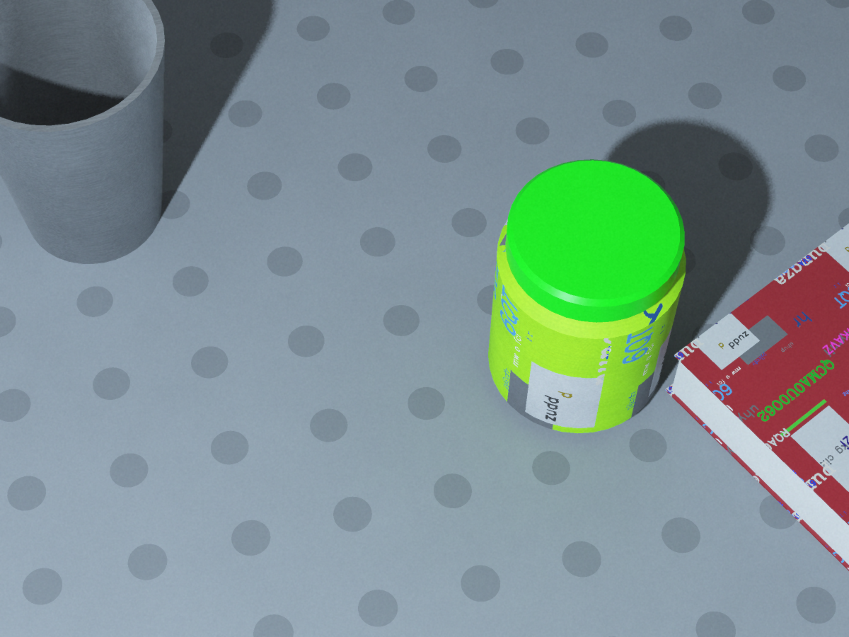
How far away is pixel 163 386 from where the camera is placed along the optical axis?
0.770 metres

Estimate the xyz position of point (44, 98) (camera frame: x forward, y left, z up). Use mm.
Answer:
(792, 163, 95)

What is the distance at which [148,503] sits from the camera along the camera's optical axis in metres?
0.742

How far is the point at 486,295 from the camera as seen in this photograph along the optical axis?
79.6cm

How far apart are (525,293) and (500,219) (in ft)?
0.413

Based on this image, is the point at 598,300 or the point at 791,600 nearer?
the point at 598,300

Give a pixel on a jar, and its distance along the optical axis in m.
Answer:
(585,295), 0.677 m

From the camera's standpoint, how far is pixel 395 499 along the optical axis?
744mm

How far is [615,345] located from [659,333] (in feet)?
0.075

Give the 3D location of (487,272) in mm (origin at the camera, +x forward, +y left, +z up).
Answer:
(802, -27, 20)

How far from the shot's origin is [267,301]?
2.600 feet

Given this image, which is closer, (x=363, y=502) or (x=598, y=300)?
(x=598, y=300)

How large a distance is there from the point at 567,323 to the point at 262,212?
0.184 metres

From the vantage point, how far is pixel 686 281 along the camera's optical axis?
2.628 ft

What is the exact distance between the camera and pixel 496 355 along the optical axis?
0.748 metres

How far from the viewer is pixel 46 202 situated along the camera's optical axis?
0.752 m

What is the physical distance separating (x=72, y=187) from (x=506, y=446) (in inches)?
8.05
